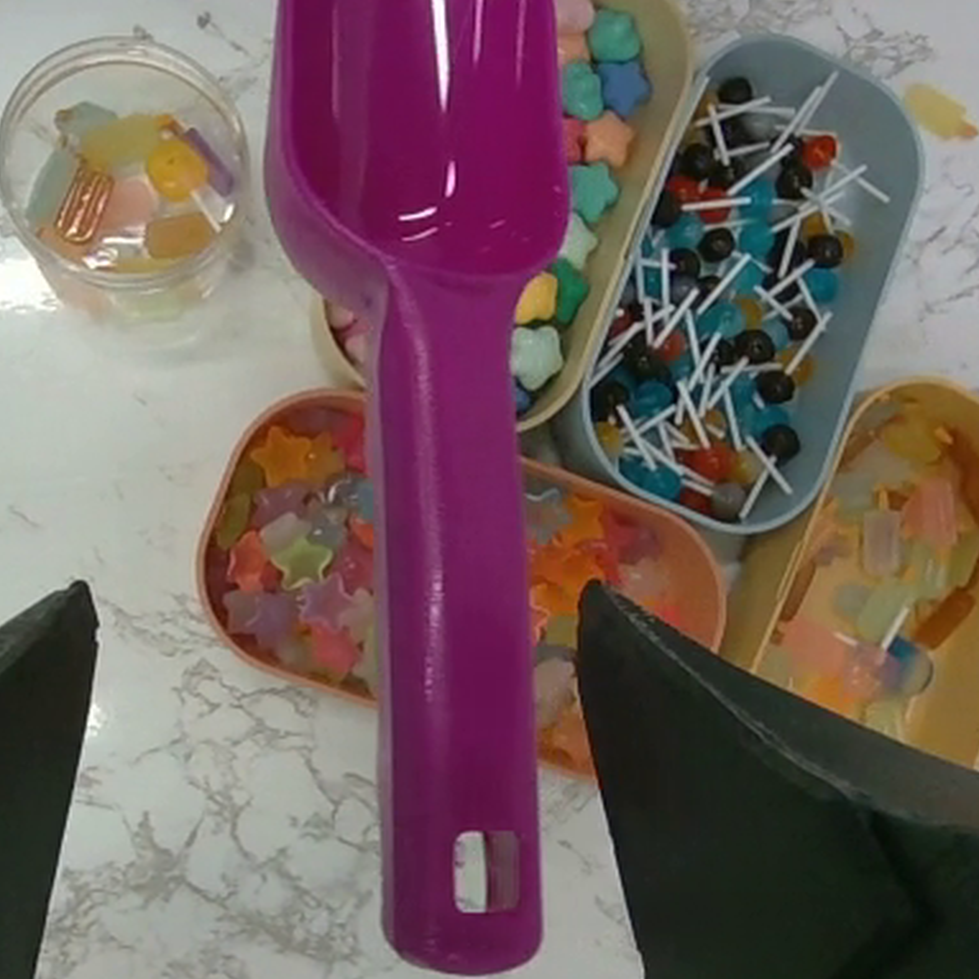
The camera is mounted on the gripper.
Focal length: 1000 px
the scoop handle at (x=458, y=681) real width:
2.3cm
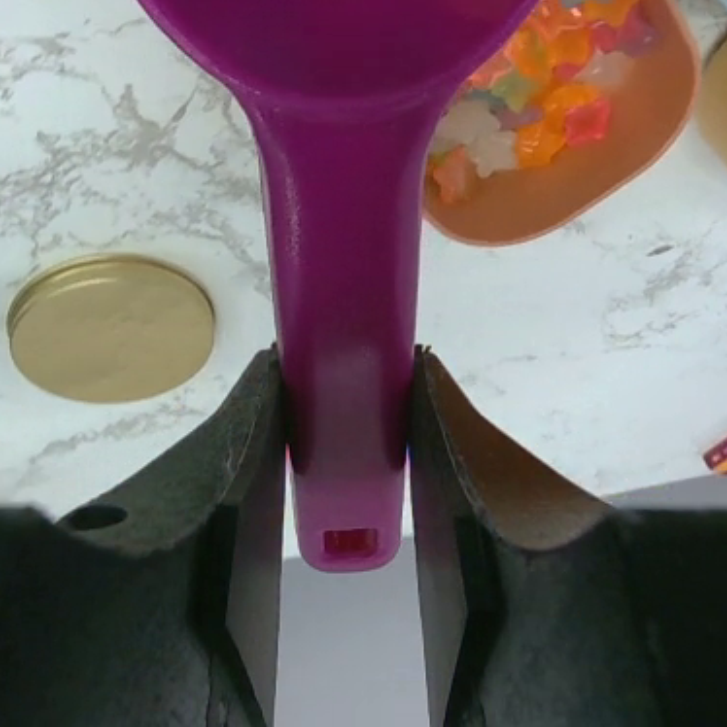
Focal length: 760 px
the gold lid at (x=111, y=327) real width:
8.1cm
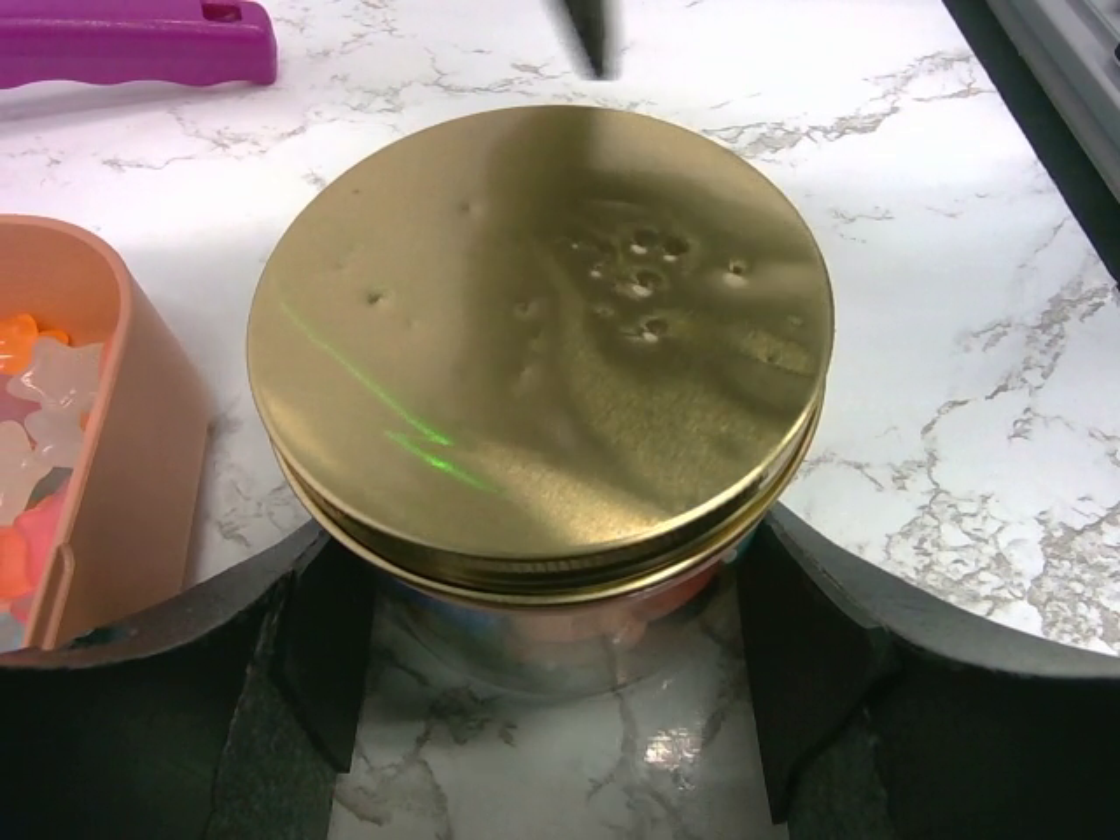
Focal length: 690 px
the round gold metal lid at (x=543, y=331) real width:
7.9cm
